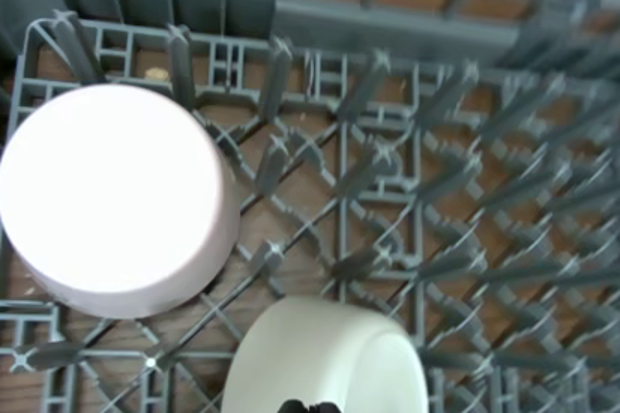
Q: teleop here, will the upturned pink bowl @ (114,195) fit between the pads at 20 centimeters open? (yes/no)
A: Yes.
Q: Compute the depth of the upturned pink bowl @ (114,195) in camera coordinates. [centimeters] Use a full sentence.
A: In camera coordinates, the upturned pink bowl @ (114,195) has a depth of 21.4 centimeters.
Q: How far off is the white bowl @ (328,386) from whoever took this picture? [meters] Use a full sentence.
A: The white bowl @ (328,386) lies at roughly 0.190 meters from the camera.
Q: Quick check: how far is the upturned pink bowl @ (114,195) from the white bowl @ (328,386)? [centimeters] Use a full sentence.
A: Taking depth into account, the upturned pink bowl @ (114,195) and the white bowl @ (328,386) are 12.3 centimeters apart.
